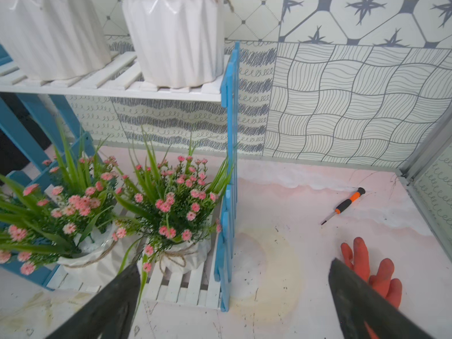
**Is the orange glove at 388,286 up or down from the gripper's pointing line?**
Down.

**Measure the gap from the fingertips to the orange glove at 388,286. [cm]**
32.9 cm.

